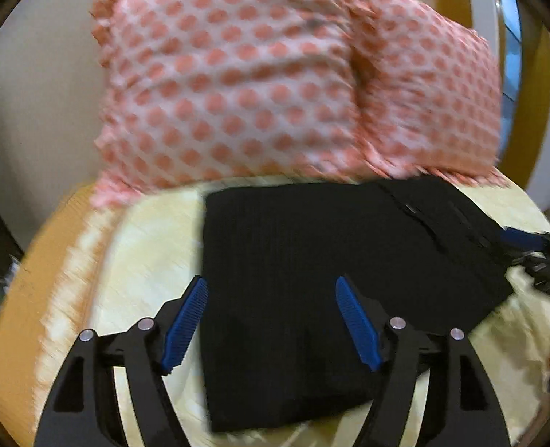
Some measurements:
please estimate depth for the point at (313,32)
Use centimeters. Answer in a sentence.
In this image, the depth of the point at (313,32) is roughly 23.7 cm.
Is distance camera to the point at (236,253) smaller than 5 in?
no
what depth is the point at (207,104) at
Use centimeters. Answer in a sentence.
In camera coordinates, the point at (207,104) has a depth of 26.2 cm.
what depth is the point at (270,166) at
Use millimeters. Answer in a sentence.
The distance between the lens and the point at (270,166) is 319 mm.
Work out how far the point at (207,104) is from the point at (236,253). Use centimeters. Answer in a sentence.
The segment joining the point at (207,104) and the point at (236,253) has a length of 20.8 cm.
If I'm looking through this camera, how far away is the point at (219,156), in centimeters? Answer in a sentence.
Relative to the camera, the point at (219,156) sits at a depth of 30.0 cm.
